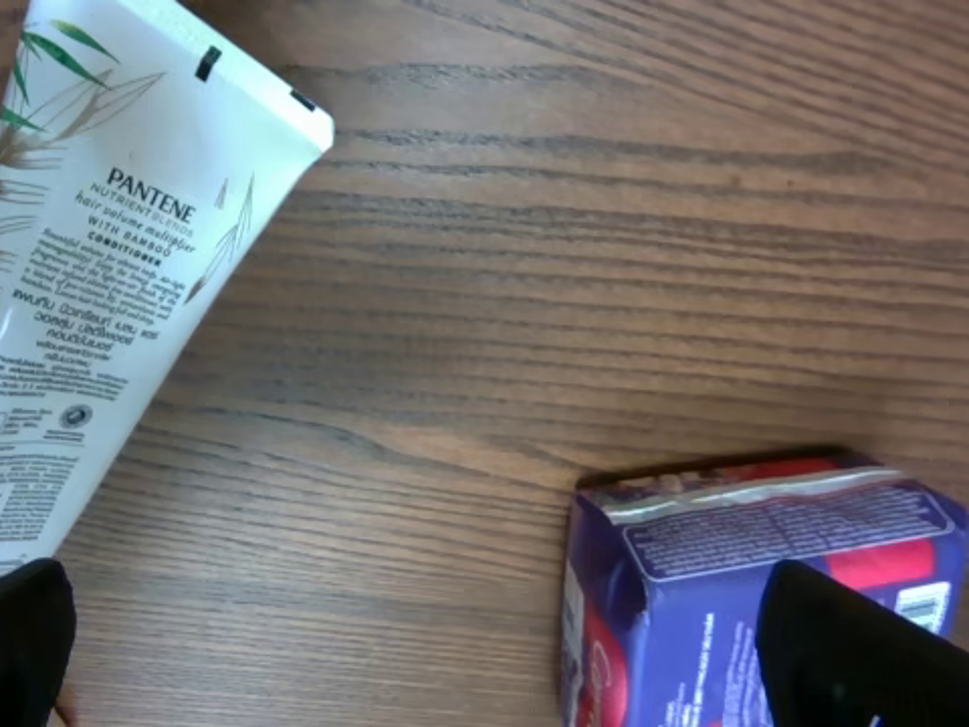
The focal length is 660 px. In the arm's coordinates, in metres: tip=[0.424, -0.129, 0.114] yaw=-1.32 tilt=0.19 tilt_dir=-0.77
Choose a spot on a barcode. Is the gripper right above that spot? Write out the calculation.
Barcode: pixel (921, 602)
Spot straight below the gripper: (337, 340)
Offset right in the picture ≈ 0.184 m
Offset up in the picture ≈ -0.079 m
Picture right, in the arm's axes = (cos(yaw), sin(yaw)) = (cos(-1.32), sin(-1.32)) = (0.248, -0.969)
Picture up, in the arm's axes = (-sin(yaw), cos(yaw)) = (0.969, 0.248)
Move = offset right × picture right + offset up × picture up = 0.184 × (0.248, -0.969) + (-0.079) × (0.969, 0.248) = (-0.031, -0.198) m
Target = tip + move = (0.424, -0.129) + (-0.031, -0.198) = (0.393, -0.327) m
Length of the move = √((-0.031)² + (-0.198)²) = 0.200 m
Lined up (within 0.02 m)? 0.200 ≥ 0.02, so no
